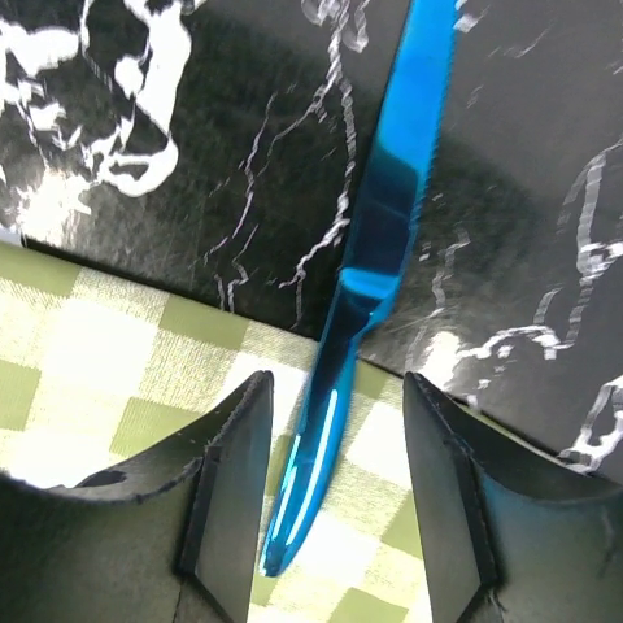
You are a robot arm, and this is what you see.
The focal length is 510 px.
i need the depth for the shiny blue serrated knife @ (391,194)
A) 8.6 cm
B) 15.7 cm
B)
Left or right: which way must the jaws travel to line up with the cloth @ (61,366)?
A) left
B) right
A)
Lateral offset, tool tip to the shiny blue serrated knife?
1.7 cm to the right
